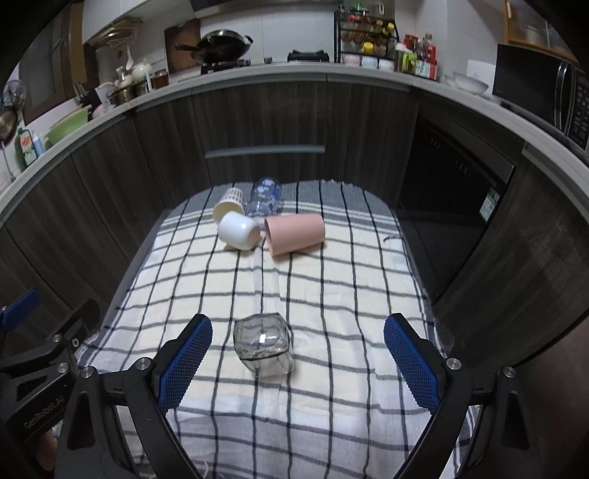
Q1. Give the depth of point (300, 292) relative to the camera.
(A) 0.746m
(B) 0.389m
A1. B

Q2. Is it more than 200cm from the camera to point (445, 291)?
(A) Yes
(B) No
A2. B

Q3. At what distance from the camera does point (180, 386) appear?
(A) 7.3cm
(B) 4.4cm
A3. A

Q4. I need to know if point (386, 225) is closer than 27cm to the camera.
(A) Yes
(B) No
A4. B

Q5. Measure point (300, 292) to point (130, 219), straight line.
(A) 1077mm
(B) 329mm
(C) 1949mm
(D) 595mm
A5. A

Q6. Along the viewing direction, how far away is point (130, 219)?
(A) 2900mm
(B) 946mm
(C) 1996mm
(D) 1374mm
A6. B

